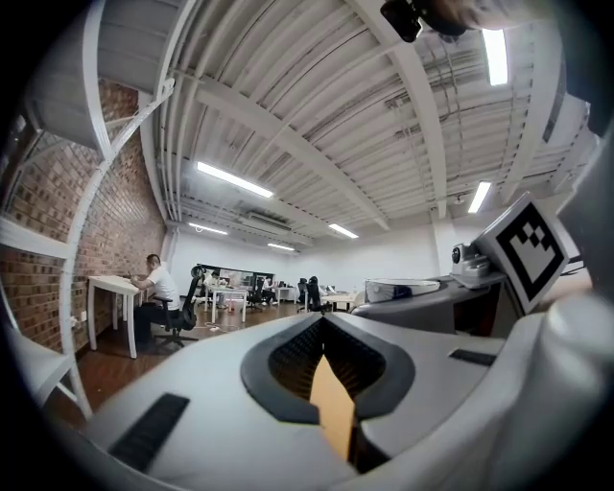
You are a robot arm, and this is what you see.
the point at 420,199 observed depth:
2.77 m
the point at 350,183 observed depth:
2.37 m
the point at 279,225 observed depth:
3.94 m
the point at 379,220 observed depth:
3.36 m
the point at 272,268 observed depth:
4.59 m
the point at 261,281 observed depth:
3.97 m
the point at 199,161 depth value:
1.32 m
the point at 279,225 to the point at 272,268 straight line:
1.51 m
